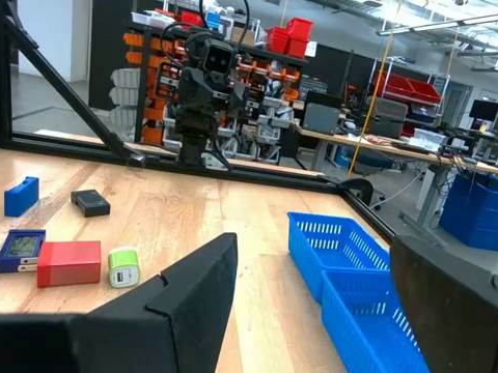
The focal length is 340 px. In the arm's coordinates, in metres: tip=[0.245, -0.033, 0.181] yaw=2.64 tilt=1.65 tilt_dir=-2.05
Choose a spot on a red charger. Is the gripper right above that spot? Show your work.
Red charger: pixel (68, 259)
Going straight down, the gripper lands: below the picture
Offset right in the picture ≈ -0.195 m
Offset up in the picture ≈ 0.203 m
Picture right, in the arm's axes = (cos(yaw), sin(yaw)) = (cos(2.64), sin(2.64)) = (-0.877, 0.481)
Picture up, in the arm's axes = (-sin(yaw), cos(yaw)) = (-0.481, -0.877)
Move = offset right · picture right + offset up · picture up = -0.195 · (-0.877, 0.481) + 0.203 · (-0.481, -0.877) = (0.073, -0.272) m
New position = tip + move = (0.245, -0.033) + (0.073, -0.272) = (0.318, -0.305) m
Length of the move = √(0.073² + (-0.272)²) = 0.282 m
Lined up (within 0.02 m)? 0.282 ≥ 0.02, so no
